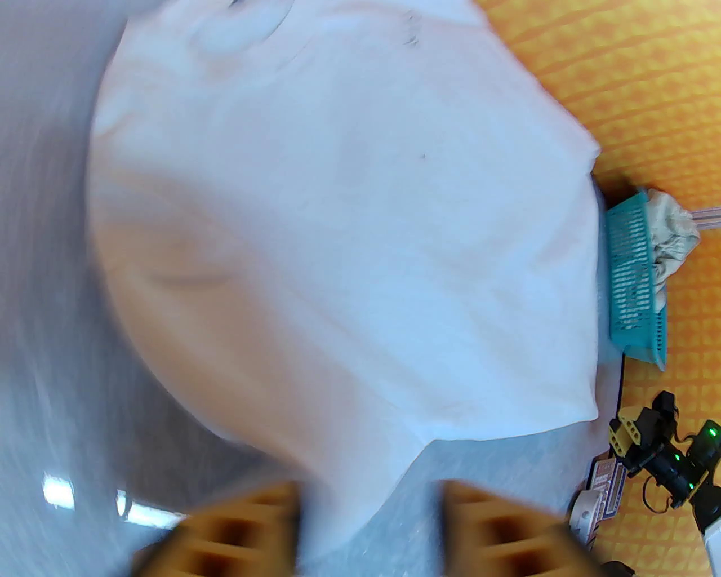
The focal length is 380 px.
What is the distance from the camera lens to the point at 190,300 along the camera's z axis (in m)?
0.173

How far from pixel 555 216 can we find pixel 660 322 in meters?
0.512

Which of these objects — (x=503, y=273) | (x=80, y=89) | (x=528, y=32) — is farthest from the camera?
(x=528, y=32)

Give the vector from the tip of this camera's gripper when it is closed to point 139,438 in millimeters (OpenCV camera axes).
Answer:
(-103, 22, 58)

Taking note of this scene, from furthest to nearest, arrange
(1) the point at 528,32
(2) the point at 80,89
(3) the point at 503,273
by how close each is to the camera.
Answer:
1. (1) the point at 528,32
2. (3) the point at 503,273
3. (2) the point at 80,89

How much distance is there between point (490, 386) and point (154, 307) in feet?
0.892

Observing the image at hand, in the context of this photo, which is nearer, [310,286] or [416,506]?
[310,286]

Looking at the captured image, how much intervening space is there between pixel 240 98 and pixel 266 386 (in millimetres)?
167

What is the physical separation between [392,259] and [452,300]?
0.066 m

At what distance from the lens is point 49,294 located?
4.97 inches

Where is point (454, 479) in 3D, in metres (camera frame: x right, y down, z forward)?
(0.079, 0.152, 0.288)

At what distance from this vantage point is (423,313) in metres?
0.270

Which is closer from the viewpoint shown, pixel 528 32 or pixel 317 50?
pixel 317 50

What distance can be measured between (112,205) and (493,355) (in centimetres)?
30.7

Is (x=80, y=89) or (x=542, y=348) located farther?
(x=542, y=348)

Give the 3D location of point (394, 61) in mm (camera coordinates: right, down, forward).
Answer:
(29, -210, 280)

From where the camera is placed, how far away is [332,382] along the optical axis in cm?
21.9

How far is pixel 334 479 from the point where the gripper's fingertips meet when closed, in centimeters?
13.8

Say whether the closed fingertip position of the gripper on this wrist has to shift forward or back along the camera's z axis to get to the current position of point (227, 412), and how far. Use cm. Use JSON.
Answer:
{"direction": "forward", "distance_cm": 8.5}

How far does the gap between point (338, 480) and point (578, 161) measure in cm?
56.9

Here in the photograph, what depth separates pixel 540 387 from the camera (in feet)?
1.217

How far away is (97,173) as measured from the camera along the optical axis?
141 millimetres

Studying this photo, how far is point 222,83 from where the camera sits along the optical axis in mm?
184

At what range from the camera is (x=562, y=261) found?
0.426 m

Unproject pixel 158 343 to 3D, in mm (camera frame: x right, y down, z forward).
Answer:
(-97, 21, 161)

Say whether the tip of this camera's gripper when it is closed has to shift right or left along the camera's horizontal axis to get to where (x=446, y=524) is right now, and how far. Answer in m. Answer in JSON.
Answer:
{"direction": "right", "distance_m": 0.024}

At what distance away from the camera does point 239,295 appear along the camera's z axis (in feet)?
0.621
